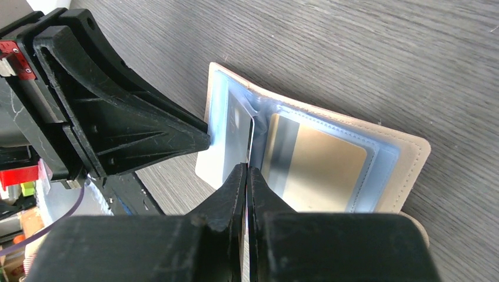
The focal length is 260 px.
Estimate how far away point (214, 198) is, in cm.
9.3
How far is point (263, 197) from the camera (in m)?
0.094
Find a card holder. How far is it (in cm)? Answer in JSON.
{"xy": [340, 164], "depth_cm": 14.5}
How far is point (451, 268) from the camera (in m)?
0.122
